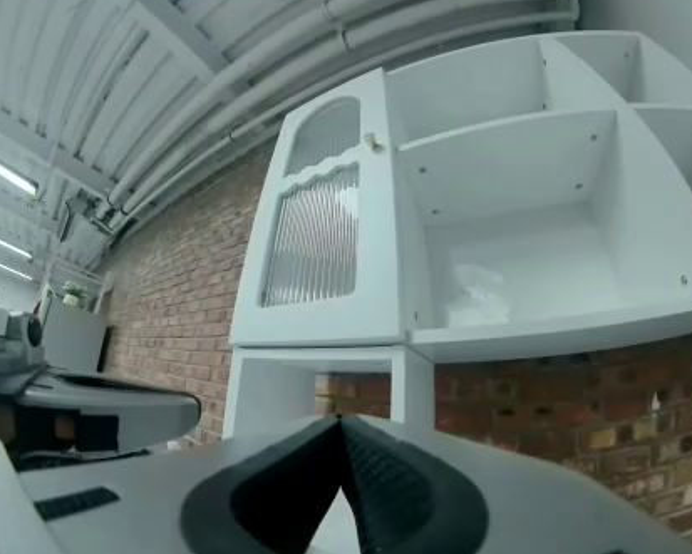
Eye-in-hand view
**Question:** In this image, which is closer: the spot at <516, 148> or the spot at <181, 357>?
**Answer:** the spot at <516, 148>

**Question:** Which one is less deep in the scene, the small knob at <374, 144> or the spot at <166, 184>?
**Answer:** the small knob at <374, 144>

**Question:** Which is at less depth: the spot at <178, 387> or the spot at <305, 293>?
**Answer:** the spot at <305, 293>

**Question:** I need to know: is the spot at <521, 263> nearer the camera than the spot at <409, 221> is? Reply YES or NO.
**Answer:** NO

**Question:** How far is the spot at <178, 387> from the spot at <181, 357> in cm?
**Answer:** 13.1 centimeters

